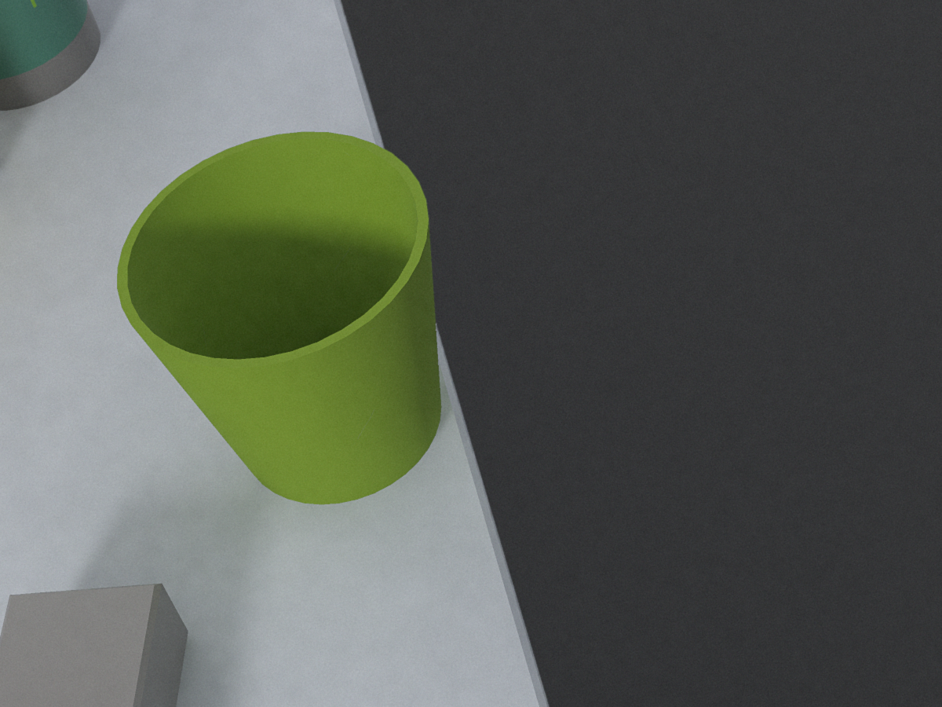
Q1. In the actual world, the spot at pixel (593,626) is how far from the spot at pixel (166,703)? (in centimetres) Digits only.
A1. 83.4

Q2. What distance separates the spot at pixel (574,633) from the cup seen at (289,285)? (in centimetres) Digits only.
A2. 78.5

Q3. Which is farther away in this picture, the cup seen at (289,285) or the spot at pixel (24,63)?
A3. spot at pixel (24,63)

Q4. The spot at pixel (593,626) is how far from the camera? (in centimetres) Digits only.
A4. 139.0

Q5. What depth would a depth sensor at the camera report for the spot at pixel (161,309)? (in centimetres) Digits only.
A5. 60.3

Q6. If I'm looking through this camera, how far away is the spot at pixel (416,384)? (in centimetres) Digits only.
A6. 59.9

